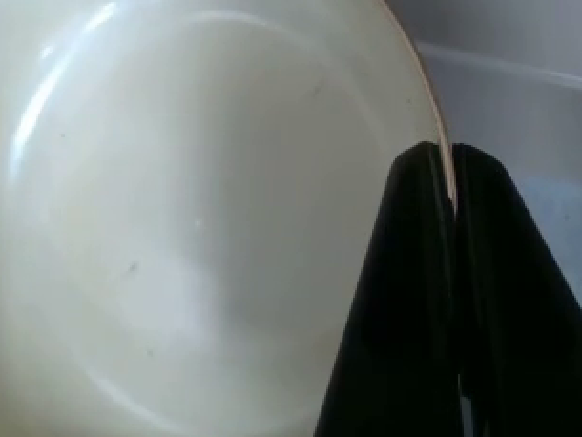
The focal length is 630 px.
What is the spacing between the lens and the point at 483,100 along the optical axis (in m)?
0.655

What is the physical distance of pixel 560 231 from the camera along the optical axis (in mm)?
739

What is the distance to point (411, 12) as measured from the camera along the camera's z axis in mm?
391

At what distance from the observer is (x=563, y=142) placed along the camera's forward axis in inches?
24.57

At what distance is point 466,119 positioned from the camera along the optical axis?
0.664 meters

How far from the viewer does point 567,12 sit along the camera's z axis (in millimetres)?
357

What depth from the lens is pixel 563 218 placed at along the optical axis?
741 mm

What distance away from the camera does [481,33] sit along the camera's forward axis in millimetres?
376
